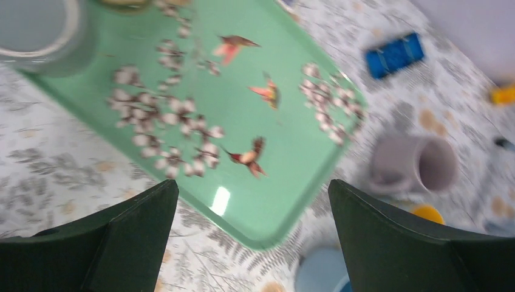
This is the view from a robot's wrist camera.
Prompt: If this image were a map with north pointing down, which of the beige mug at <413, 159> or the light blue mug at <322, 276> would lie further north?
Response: the light blue mug

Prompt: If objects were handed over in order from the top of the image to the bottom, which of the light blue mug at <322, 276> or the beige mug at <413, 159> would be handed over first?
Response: the beige mug

